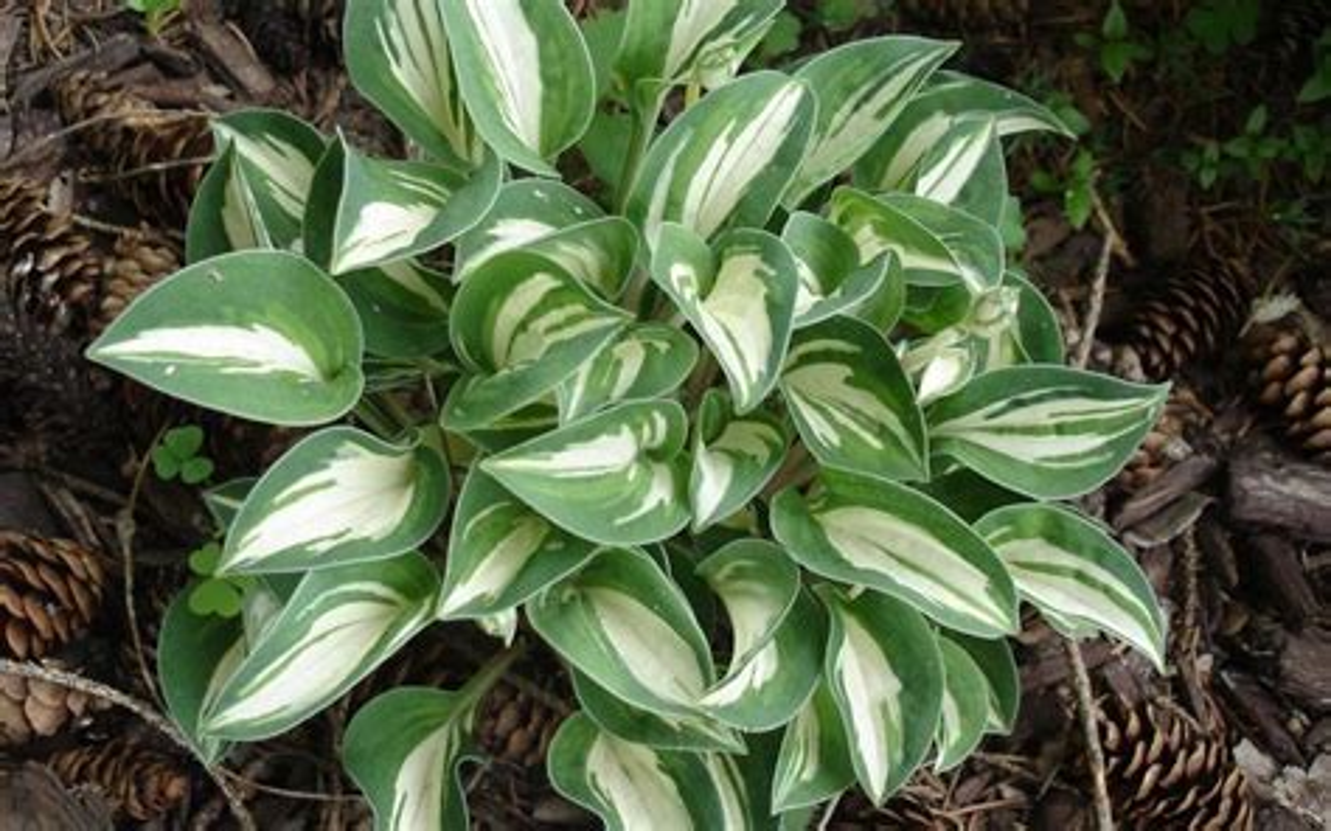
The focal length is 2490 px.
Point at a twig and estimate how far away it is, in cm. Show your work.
Location: (130, 565)
Opposite edges: (158, 430), (158, 703)
Apparent size = 703 − 430 = 273 px
True size ≈ 10.4 cm
Depth = focal length × true size / apparent size = 2490 × 10.4 / 273 = 94.9 cm
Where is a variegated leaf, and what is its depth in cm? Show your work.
Location: (242, 338)
Opposite edges: (108, 329), (360, 349)
Apparent size = √((360 − 108)² + (349 − 329)²) = 253 px
True size ≈ 8.2 cm
Depth = focal length × true size / apparent size = 2490 × 8.2 / 253 = 80.7 cm
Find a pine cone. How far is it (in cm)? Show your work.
Location: (138, 144)
Opposite edges: (68, 77), (192, 195)
Apparent size = √((192 − 68)² + (195 − 77)²) = 171 px
True size ≈ 6.9 cm
Depth = focal length × true size / apparent size = 2490 × 6.9 / 171 = 100.5 cm
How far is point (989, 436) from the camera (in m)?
0.870
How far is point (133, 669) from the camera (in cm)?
94.4
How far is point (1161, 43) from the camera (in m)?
1.118
